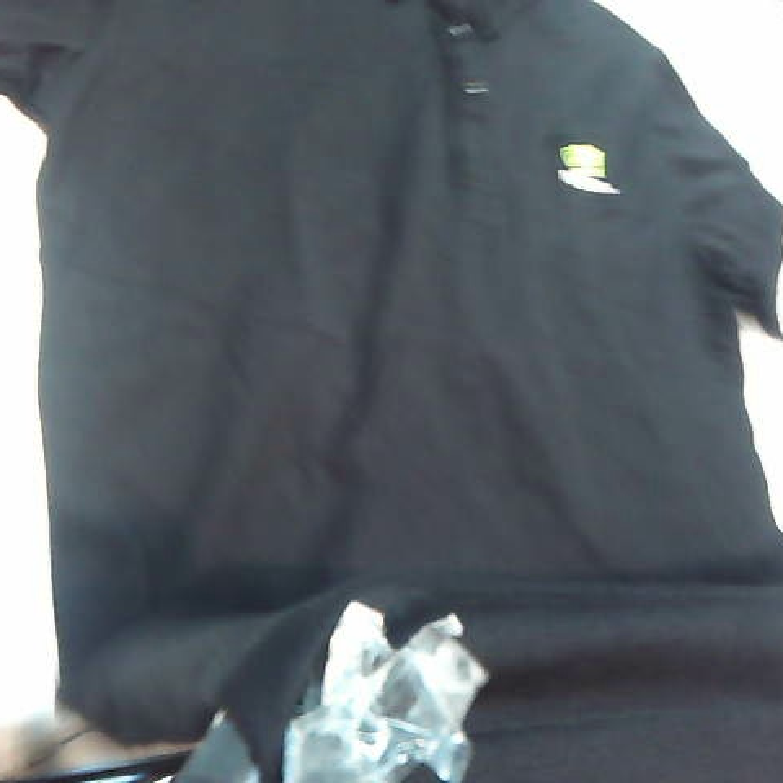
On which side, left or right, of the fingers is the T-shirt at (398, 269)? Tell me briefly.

Right!

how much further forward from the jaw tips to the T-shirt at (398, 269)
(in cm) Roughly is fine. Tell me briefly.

It's 29 cm.

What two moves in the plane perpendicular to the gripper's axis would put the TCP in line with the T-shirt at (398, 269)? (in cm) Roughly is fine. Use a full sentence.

It's 3 cm right and 4 cm down in the gripper's frame.

